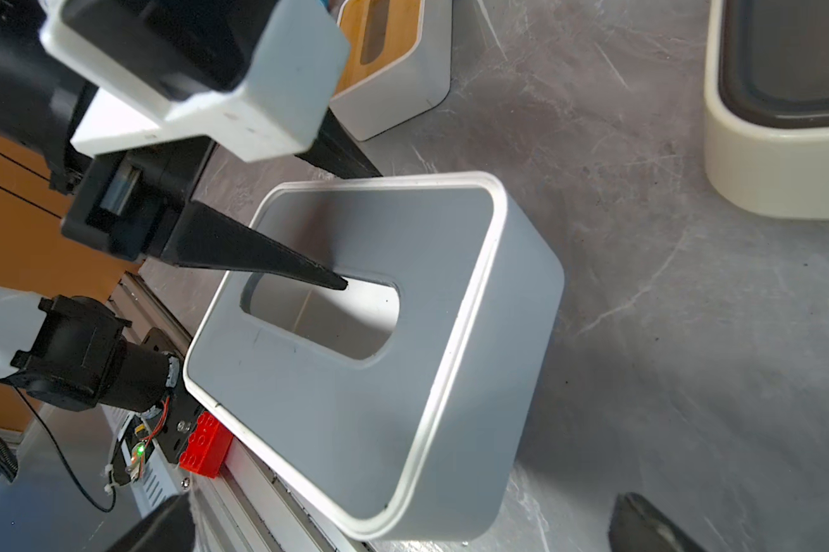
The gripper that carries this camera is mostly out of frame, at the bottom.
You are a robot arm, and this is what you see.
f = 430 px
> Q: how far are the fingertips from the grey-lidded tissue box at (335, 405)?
2.9 inches
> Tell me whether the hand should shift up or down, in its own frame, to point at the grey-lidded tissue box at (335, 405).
down
